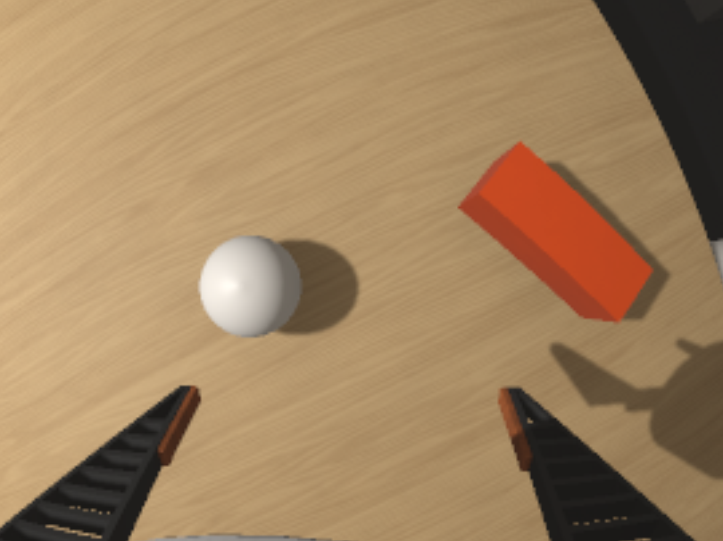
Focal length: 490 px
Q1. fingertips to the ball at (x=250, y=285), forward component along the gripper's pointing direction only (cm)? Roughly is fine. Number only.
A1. 14

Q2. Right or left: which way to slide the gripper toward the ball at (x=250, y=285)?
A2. left

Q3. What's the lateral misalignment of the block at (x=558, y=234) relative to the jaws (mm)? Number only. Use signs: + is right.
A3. 126

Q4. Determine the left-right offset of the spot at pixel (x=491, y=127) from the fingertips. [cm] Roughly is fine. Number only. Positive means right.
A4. 10

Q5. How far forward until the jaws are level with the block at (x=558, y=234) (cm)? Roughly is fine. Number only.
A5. 18

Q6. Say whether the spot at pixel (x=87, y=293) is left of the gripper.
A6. Yes

